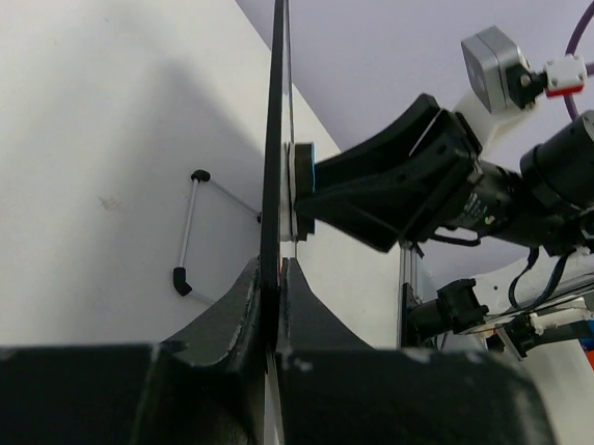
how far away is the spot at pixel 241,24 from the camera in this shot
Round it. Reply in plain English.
Looks like 78 cm.
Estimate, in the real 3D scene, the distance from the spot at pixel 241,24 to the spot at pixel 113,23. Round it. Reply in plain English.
About 37 cm.
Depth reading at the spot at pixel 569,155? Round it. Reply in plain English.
I'd estimate 28 cm.
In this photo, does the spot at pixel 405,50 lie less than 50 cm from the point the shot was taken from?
Nope.
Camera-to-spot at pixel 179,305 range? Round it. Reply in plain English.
The camera is 35 cm from the spot at pixel 179,305.
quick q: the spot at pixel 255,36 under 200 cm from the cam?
Yep.
